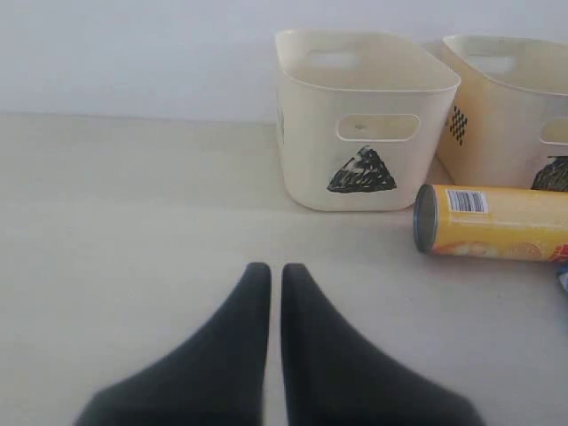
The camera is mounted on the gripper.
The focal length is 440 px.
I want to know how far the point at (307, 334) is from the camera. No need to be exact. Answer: It's roughly 3 in from the lens.
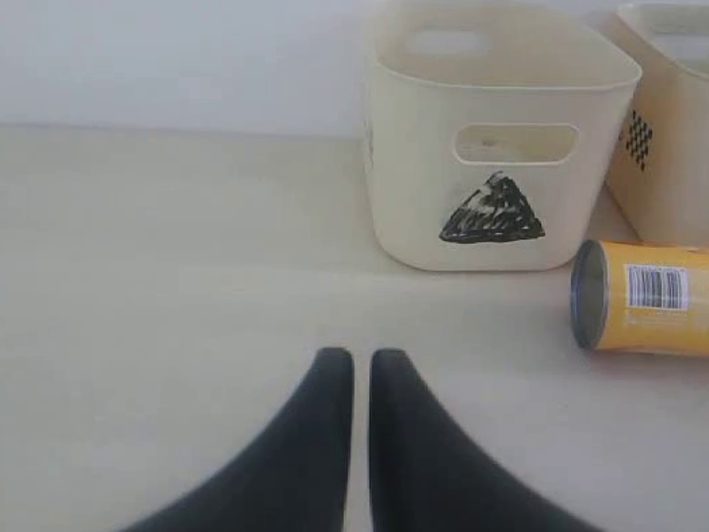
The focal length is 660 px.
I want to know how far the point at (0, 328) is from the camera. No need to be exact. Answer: It's roughly 17 in from the lens.
